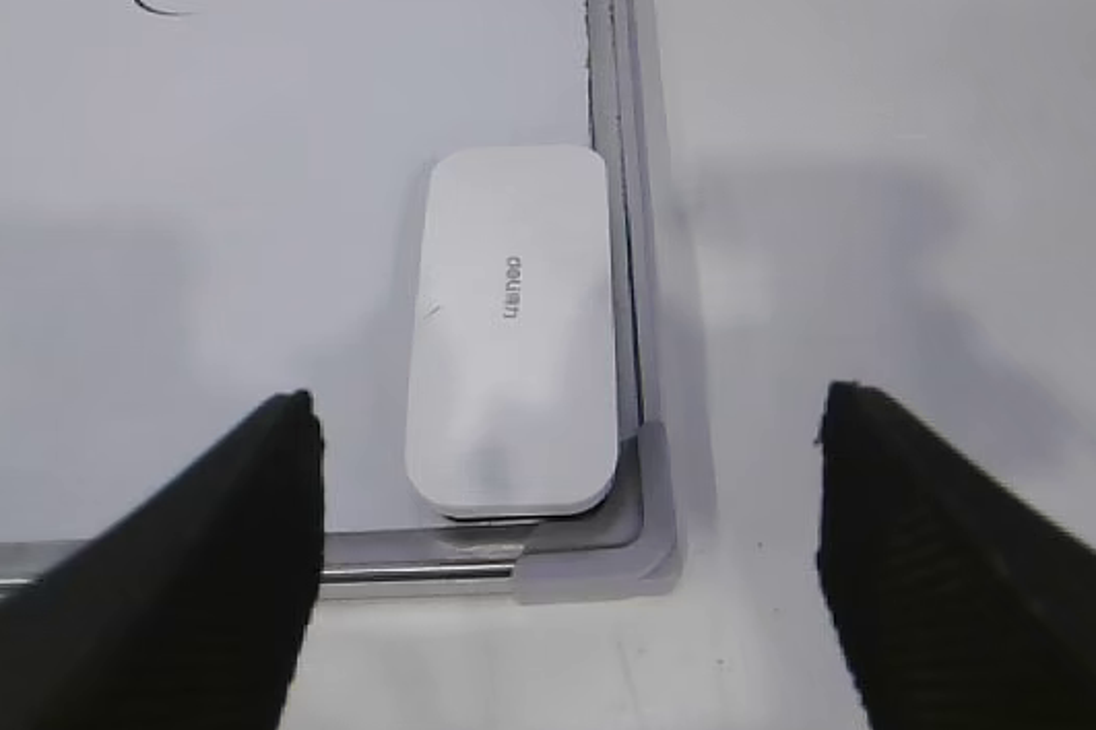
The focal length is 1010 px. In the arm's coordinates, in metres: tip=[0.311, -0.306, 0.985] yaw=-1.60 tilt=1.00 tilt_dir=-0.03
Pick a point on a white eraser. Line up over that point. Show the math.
White eraser: pixel (512, 324)
Where the gripper would land: (557, 703)
Offset right in the picture ≈ -0.013 m
Offset up in the picture ≈ 0.103 m
Picture right, in the arm's axes = (cos(yaw), sin(yaw)) = (cos(-1.60), sin(-1.60)) = (-0.029, -1.000)
Picture up, in the arm's axes = (-sin(yaw), cos(yaw)) = (1.000, -0.029)
Move = offset right × picture right + offset up × picture up = -0.013 × (-0.029, -1.000) + 0.103 × (1.000, -0.029) = (0.103, 0.010) m
New position = tip + move = (0.311, -0.306) + (0.103, 0.010) = (0.414, -0.296) m
Distance to move = √(0.103² + 0.010²) = 0.103 m
Lined up before moving (within 0.02 m)? 0.103 ≥ 0.02, so no
